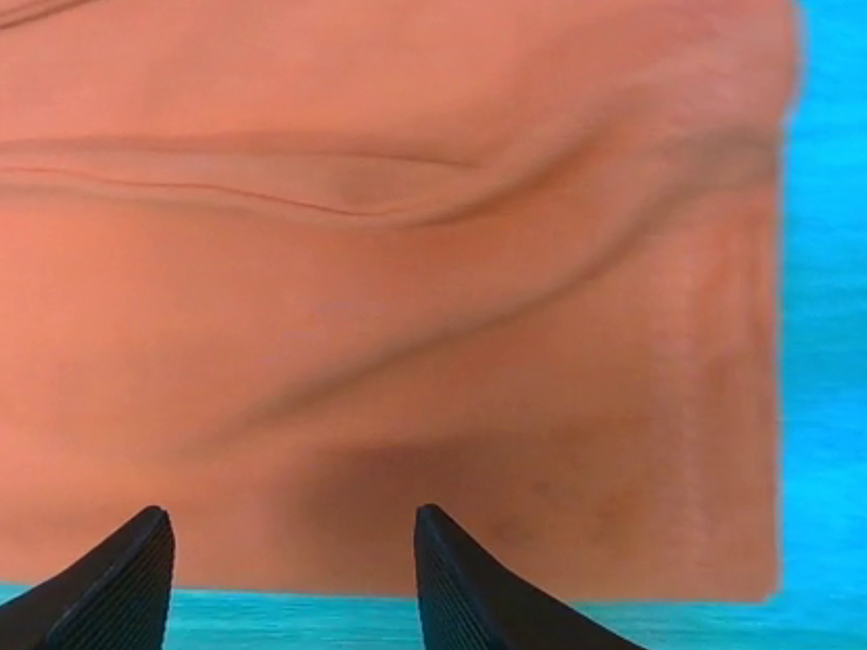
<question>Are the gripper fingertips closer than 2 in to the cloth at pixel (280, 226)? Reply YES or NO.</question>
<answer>NO</answer>
